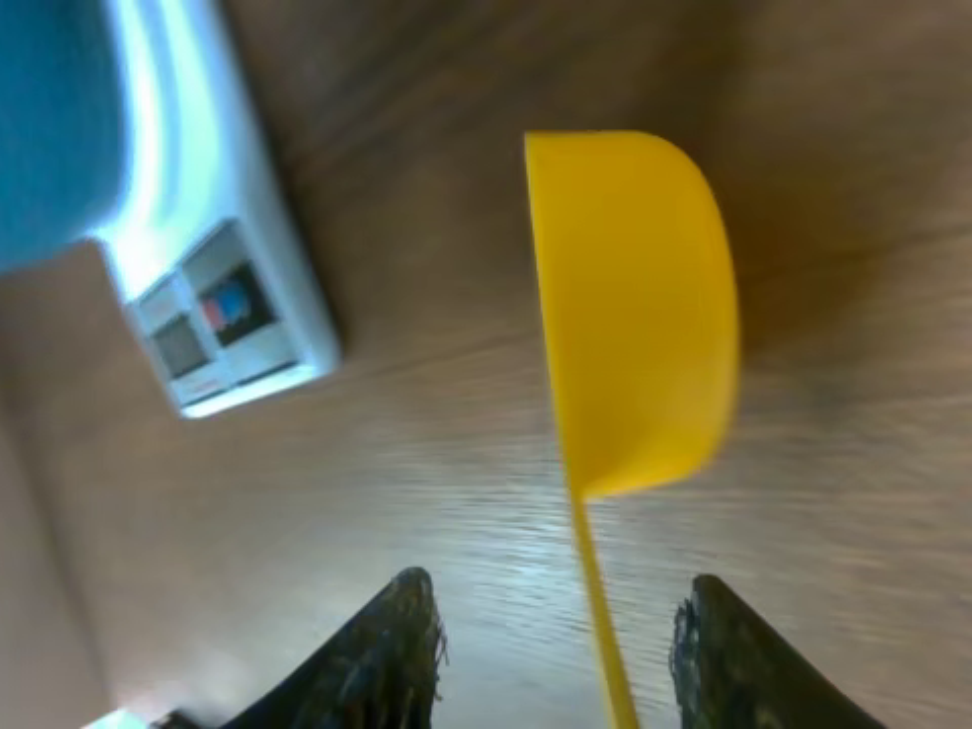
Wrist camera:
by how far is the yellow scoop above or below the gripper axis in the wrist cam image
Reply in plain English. Should be 4.5 cm up.
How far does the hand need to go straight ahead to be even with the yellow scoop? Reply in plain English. Approx. 2.9 cm.
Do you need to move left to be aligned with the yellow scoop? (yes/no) no
